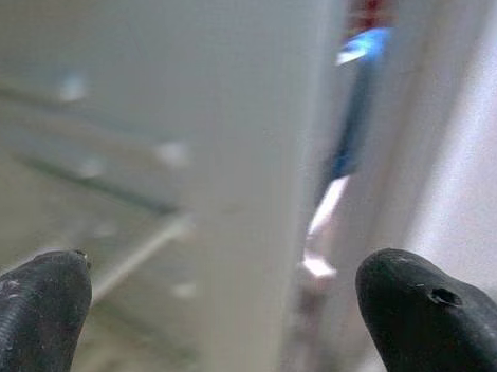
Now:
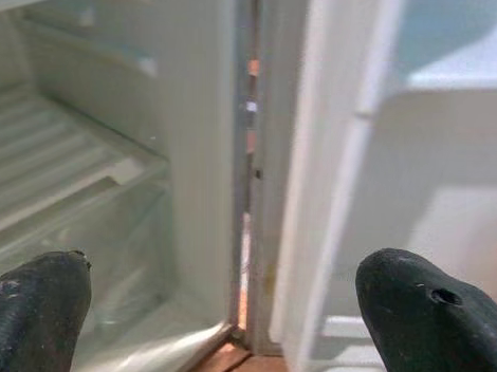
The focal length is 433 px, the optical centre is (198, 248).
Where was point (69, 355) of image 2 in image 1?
on the gripper
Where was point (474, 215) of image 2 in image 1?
out of view
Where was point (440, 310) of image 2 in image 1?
on the gripper
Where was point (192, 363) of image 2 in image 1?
out of view
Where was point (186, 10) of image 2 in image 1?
[270, 264]
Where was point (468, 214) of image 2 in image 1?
out of view
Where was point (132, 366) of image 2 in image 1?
out of view
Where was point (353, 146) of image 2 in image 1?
out of view
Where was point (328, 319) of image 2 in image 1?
out of view
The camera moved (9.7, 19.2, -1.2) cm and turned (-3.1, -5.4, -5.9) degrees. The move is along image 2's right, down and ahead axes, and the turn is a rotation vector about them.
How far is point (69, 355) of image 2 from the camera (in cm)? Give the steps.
Match in image 1: it moves with the camera, so can't triangulate
Estimated depth ≈ 9.0 cm
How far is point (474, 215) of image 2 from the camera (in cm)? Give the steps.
Match in image 1: out of view, so can't triangulate
Estimated depth ≈ 38.2 cm
